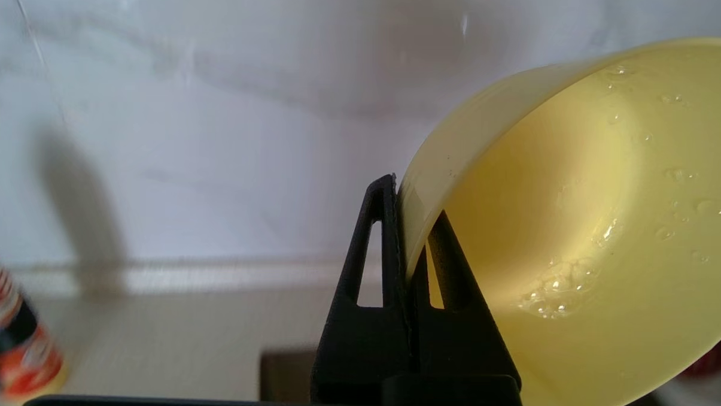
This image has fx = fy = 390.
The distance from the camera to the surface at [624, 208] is 18cm.
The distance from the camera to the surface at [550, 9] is 41cm.
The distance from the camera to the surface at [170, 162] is 43cm.
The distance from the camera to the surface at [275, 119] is 42cm.
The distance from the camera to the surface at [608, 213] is 18cm.
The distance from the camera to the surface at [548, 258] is 19cm.
